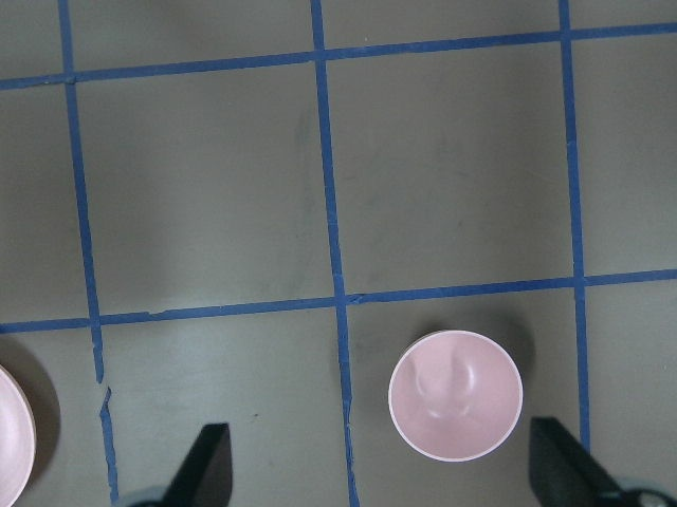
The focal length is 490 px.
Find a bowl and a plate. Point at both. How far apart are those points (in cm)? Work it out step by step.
Bowl: pixel (455, 391), depth ≈ 48.6 cm
Plate: pixel (17, 425), depth ≈ 48.5 cm
Offset in the image plane ≈ 43.6 cm
Depth offset = 48.6 - 48.5 = 0.1 cm
Straight-line distance = sqrt(offset in the image plane^2 + depth offset^2) = sqrt(43.6^2 + 0.1^2) = 43.6 cm
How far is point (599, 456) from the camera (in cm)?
49.4
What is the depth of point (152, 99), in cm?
47.2
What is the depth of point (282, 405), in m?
0.49
